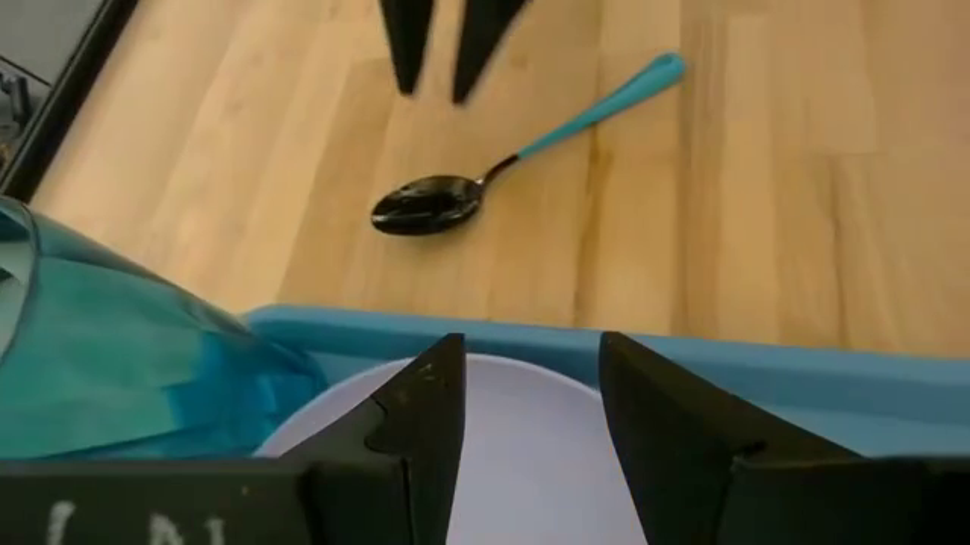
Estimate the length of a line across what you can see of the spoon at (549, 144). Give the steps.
True size ≈ 19.6 cm
Endpoints: (381, 230), (678, 79)
Apparent size = √((678 - 381)² + (230 - 79)²) = 333 px
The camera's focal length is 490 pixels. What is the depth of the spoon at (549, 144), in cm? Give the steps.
Distance = focal length × true size / apparent size = 490 × 19.6 / 333 = 28.8 cm
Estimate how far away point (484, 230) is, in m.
0.288
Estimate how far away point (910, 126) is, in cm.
23.9
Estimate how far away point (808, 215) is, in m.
0.238
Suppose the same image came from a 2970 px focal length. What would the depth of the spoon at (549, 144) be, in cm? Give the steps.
Distance = focal length × true size / apparent size = 2970 × 19.6 / 333 = 174.8 cm
